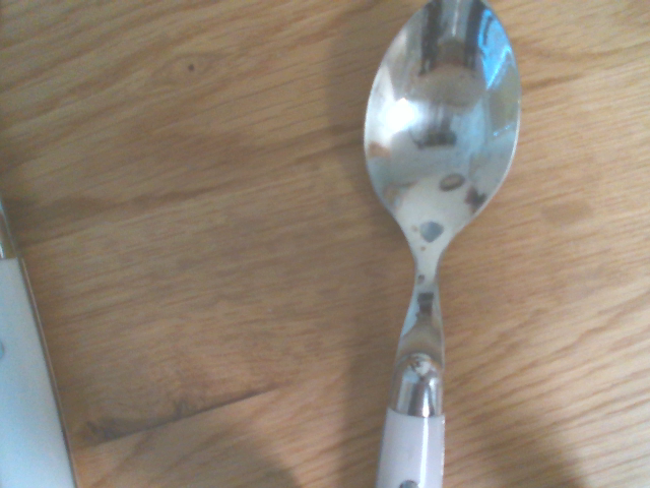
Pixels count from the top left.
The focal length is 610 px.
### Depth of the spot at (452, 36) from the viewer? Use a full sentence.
The estimated depth of the spot at (452, 36) from the camera is 14 cm.

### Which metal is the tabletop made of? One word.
Wood

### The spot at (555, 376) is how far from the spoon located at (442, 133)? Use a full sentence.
A straight line from the spoon located at (442, 133) to the spot at (555, 376) would be 7 cm long.

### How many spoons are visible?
There is one spoon visible.

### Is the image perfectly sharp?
No, the image is somewhat soft and grainy.

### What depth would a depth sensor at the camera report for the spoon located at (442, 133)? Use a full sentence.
Seen from the camera, the spoon located at (442, 133) lies at a depth of 14 cm.

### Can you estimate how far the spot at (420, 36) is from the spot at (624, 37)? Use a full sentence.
The straight-line distance between the spot at (624, 37) and the spot at (420, 36) is 5 cm.

